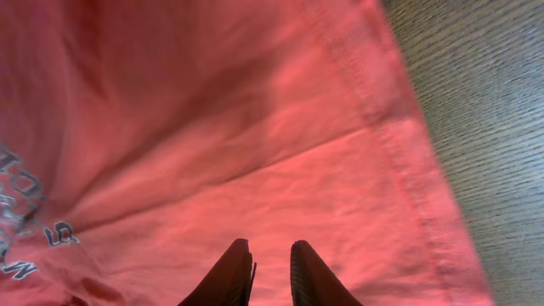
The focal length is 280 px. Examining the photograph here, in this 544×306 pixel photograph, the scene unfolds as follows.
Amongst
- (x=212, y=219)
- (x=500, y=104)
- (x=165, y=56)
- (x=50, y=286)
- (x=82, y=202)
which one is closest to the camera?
(x=500, y=104)

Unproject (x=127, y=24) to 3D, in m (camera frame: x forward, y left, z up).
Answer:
(0.157, 0.082, 0.073)

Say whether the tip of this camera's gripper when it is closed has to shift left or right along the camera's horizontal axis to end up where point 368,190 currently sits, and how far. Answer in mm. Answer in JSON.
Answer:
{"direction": "right", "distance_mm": 53}

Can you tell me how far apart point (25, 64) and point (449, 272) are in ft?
1.036

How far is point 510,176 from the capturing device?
12.0 centimetres

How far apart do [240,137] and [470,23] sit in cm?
11.7

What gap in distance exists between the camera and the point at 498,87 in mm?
109

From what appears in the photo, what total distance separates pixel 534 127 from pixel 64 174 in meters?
0.323

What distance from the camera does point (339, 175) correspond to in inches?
5.90

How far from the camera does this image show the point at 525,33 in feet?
0.326

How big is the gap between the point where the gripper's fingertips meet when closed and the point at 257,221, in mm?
91

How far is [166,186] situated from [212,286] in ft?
0.510

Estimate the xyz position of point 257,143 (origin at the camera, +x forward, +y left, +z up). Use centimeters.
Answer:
(15.8, 0.7, 0.5)

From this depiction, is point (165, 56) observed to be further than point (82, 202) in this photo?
No

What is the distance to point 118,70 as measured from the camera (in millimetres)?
174

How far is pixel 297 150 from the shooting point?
0.151 metres

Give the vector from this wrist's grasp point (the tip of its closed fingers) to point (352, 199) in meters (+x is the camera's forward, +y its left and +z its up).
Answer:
(0.058, -0.046, 0.009)

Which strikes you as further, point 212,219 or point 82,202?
point 82,202

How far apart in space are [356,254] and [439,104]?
0.099m

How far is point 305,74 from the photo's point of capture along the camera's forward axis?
133 mm

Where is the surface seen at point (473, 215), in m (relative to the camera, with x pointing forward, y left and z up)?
(0.133, -0.099, -0.031)

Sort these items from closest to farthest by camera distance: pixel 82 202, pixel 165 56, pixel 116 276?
pixel 165 56 < pixel 82 202 < pixel 116 276

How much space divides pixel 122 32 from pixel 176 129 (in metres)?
0.063

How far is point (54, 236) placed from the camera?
0.304m

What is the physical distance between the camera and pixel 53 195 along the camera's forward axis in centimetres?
26.8

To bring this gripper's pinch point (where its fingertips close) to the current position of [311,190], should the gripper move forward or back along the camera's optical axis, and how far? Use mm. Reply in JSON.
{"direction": "forward", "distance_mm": 65}

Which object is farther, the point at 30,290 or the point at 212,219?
the point at 30,290
